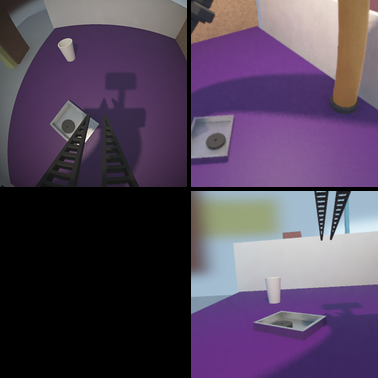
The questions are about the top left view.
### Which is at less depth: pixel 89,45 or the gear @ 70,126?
The gear @ 70,126

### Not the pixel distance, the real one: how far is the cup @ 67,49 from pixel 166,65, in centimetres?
About 50.0 centimetres

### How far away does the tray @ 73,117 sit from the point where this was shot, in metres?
About 0.341 metres

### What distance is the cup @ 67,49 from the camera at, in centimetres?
About 37.0 centimetres

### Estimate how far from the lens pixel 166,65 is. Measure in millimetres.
About 390 millimetres

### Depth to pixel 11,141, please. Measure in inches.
About 12.6 inches

